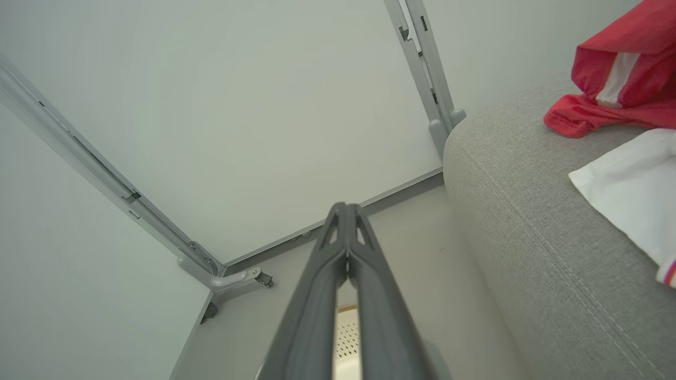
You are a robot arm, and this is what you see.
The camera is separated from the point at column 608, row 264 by 184 mm.
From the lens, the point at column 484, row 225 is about 328 mm away.
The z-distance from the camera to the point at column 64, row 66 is 661 mm.
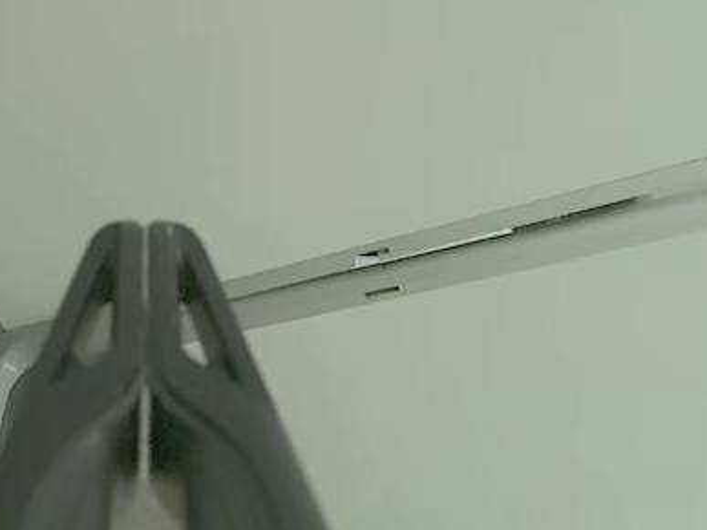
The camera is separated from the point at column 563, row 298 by 985 mm.
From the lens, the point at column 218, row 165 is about 809 mm away.
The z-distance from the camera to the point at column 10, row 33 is 681 mm.
